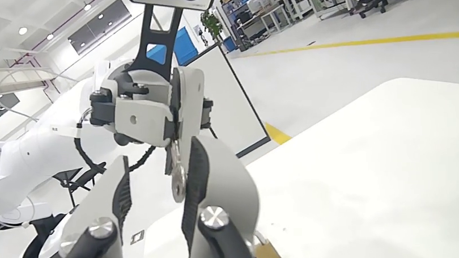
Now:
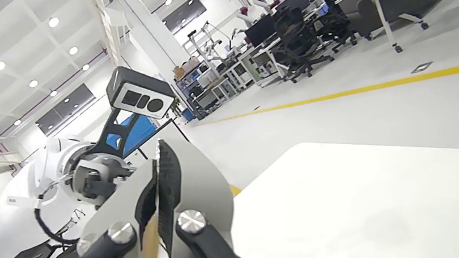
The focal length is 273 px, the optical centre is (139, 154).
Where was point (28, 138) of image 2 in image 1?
[60, 54]
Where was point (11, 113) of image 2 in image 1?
[44, 25]
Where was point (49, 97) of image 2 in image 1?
[82, 11]
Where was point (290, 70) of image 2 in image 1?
[361, 2]
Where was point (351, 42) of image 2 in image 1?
out of view
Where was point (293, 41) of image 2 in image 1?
out of view
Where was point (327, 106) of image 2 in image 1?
[398, 49]
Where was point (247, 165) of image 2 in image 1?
[290, 106]
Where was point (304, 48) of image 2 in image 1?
out of view
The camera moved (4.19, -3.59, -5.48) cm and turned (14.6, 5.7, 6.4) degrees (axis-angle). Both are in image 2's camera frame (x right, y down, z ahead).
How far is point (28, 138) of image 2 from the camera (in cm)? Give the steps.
In image 1: (60, 54)
Lens distortion: small
Corrected for the turn = (60, 54) rotated by (-14.6, -5.7, -6.4) degrees = (28, 136)
Disparity in y = 136 - 138 = -2 px, too small to triangulate
Depth: about 713.7 cm
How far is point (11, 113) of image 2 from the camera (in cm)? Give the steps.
In image 1: (44, 25)
Lens distortion: small
Corrected for the turn = (44, 25) rotated by (-14.6, -5.7, -6.4) degrees = (11, 111)
Disparity in y = 111 - 113 = -2 px, too small to triangulate
Depth: about 708.4 cm
